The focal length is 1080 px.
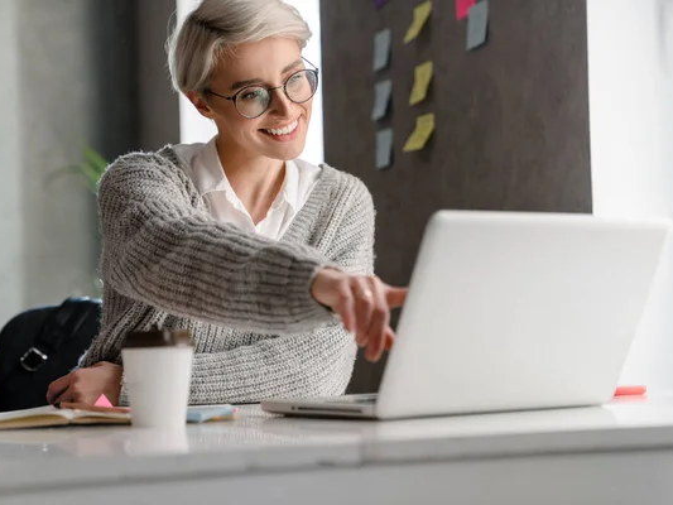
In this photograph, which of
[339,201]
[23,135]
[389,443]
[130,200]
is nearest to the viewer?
[389,443]

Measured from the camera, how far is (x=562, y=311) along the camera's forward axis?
1.03m

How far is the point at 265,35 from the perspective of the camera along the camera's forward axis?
1658mm

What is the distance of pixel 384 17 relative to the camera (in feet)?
9.88

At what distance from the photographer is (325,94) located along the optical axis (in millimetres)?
3362

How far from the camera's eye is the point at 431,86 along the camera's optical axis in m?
2.78

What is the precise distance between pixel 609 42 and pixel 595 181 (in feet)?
0.95

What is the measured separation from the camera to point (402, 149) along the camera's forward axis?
2.93 metres

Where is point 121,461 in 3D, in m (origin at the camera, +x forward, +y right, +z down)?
(0.66, -0.13, 0.13)

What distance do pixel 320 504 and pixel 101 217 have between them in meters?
0.98

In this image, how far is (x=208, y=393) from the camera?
1.50 metres

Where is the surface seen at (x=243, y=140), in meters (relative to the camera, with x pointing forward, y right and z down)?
(1.70, -0.15, -0.18)

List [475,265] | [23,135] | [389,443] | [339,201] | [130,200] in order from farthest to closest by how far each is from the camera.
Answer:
[23,135], [339,201], [130,200], [475,265], [389,443]

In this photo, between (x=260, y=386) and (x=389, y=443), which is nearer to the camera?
(x=389, y=443)

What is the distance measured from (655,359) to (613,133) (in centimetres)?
47

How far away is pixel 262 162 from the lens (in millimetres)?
1780

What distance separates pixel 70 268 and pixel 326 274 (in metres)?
3.15

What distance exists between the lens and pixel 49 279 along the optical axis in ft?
13.1

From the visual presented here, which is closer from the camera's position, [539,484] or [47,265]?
[539,484]

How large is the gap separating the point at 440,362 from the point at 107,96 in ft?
11.1

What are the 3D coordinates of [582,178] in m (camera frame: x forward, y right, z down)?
(2.23, 0.51, -0.15)

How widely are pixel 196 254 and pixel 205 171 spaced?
1.70 feet

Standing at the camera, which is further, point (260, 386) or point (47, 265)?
point (47, 265)
